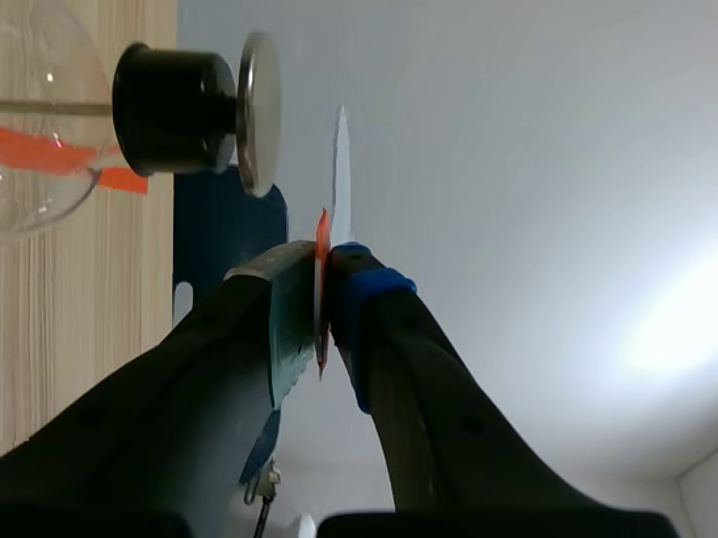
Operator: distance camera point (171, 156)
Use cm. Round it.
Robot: Looks like 15 cm.
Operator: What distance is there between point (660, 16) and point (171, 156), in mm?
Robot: 1167 mm or so.
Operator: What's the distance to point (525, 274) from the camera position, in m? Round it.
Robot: Looks like 1.44 m.
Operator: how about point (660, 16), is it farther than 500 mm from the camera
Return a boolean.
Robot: True
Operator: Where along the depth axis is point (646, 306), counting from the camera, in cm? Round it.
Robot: The depth is 155 cm.
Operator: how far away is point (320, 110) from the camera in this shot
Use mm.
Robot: Roughly 1104 mm from the viewpoint.
